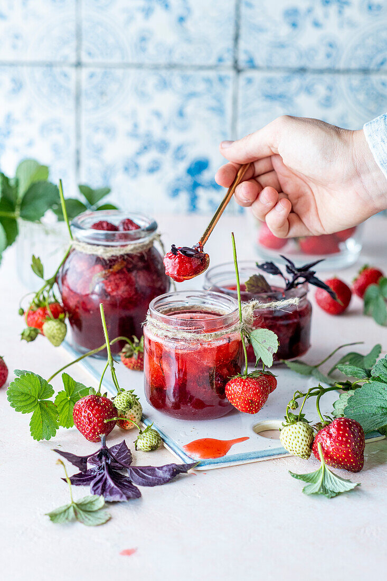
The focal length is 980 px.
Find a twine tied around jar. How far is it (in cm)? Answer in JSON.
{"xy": [211, 336], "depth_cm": 70.4}
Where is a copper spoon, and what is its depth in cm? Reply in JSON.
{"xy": [223, 205], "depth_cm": 76.2}
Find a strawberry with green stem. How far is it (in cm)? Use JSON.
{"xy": [256, 381], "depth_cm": 68.9}
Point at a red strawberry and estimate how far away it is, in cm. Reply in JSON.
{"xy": [341, 444], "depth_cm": 65.3}
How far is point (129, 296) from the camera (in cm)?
79.9
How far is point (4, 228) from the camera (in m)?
0.92
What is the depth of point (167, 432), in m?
0.71
